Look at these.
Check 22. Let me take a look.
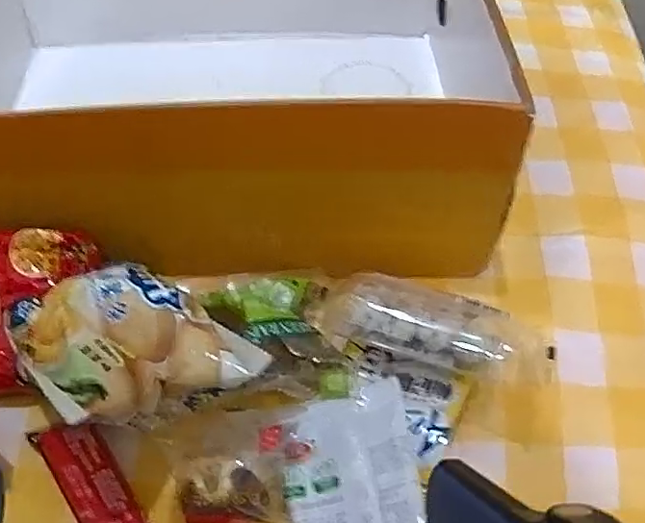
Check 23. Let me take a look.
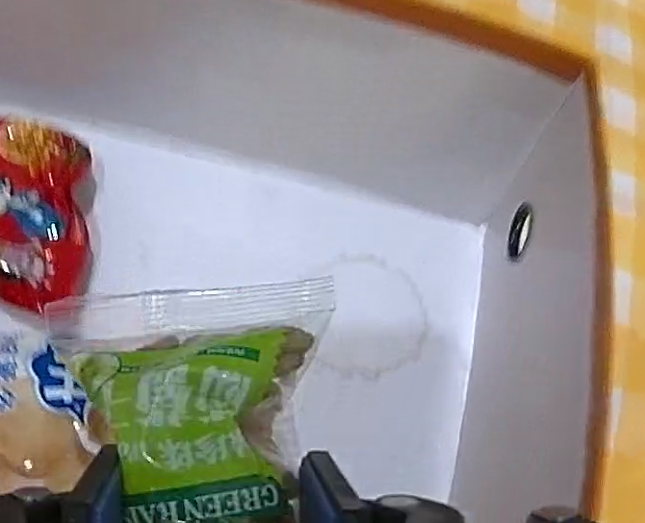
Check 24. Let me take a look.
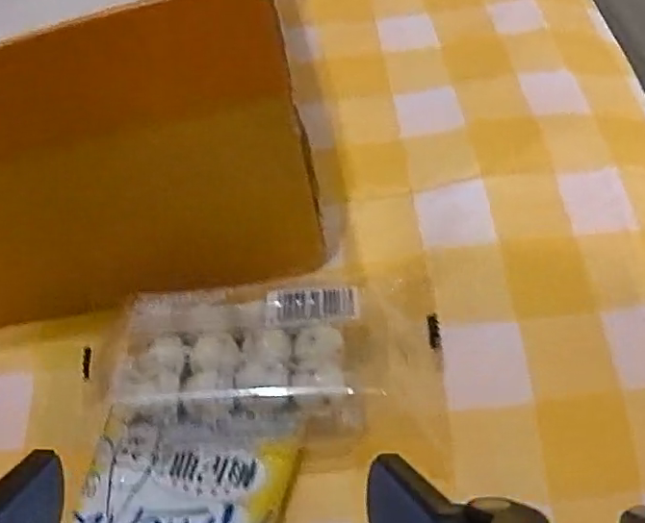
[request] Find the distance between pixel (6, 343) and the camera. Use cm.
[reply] 25.5 cm
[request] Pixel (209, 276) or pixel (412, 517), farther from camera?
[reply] pixel (209, 276)
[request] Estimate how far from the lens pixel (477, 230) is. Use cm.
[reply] 26.0 cm
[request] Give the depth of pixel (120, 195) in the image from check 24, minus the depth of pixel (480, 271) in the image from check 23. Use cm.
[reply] -10.5 cm
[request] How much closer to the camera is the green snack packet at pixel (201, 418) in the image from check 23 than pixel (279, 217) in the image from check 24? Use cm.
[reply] 9.4 cm
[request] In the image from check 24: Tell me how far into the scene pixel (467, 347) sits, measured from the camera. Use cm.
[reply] 23.0 cm
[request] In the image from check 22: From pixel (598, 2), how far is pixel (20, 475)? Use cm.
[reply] 55.8 cm
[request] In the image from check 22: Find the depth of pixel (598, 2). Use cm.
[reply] 55.9 cm
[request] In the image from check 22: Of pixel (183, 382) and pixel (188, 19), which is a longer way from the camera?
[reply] pixel (188, 19)
